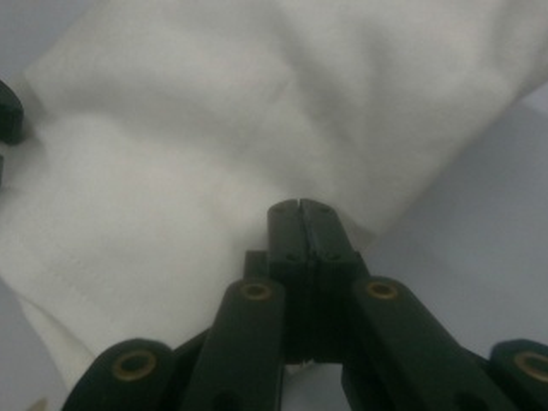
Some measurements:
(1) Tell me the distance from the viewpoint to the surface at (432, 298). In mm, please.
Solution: 115
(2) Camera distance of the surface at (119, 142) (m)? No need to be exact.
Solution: 0.12
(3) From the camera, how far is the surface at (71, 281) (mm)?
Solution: 100
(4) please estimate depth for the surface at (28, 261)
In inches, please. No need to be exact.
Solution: 4
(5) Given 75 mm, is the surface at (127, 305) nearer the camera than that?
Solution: No
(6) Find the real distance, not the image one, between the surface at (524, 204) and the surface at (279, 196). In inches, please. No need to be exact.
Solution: 3
